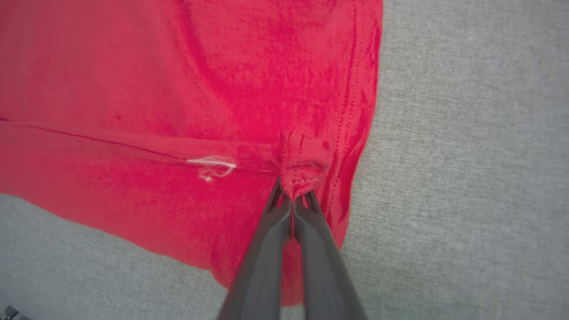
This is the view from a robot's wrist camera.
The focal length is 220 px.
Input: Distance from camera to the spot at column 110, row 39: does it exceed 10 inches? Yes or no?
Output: no
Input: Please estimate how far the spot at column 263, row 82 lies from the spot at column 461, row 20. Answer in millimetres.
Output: 123
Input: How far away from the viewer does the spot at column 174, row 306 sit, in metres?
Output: 0.14
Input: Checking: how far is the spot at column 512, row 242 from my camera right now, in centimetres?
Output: 11
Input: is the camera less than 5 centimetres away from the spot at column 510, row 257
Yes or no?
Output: no
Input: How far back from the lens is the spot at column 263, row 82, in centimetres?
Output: 13
